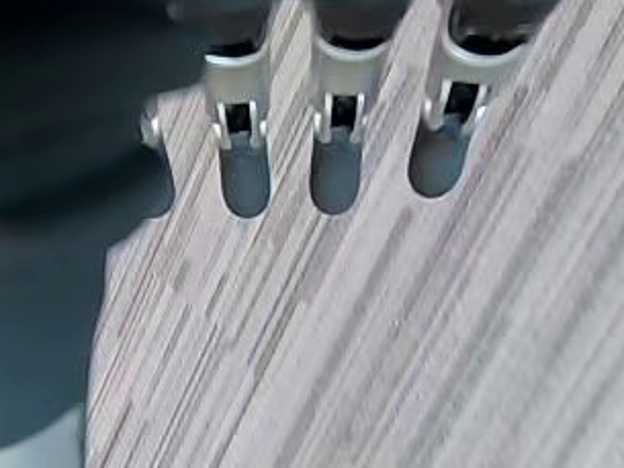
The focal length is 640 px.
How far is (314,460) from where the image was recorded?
75.1cm

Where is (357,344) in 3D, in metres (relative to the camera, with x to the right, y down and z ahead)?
(0.052, 0.127, 0.749)

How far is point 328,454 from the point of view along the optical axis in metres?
0.742

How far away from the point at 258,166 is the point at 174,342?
32.24 inches

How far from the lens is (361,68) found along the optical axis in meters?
0.154

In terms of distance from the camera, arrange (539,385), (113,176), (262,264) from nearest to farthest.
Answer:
1. (113,176)
2. (539,385)
3. (262,264)

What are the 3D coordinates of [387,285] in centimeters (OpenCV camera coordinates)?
(8.3, 5.8, 74.0)

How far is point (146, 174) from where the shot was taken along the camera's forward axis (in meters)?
0.066

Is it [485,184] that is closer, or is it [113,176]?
[113,176]

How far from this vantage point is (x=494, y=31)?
0.130 metres

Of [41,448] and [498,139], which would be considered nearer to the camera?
[41,448]

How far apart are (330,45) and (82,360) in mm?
101

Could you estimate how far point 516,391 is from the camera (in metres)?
0.630

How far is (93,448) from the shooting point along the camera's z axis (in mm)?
1036

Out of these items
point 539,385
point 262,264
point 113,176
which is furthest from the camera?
point 262,264

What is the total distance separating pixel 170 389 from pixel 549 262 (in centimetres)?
55.7

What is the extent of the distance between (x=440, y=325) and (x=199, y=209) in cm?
43.1

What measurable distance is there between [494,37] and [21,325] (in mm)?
108

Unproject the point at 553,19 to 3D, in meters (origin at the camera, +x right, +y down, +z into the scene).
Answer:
(0.219, -0.194, 0.688)

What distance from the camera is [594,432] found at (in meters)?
0.584

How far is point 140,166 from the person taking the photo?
65 millimetres

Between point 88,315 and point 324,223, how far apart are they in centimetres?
74.8

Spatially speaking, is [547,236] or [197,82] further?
[547,236]
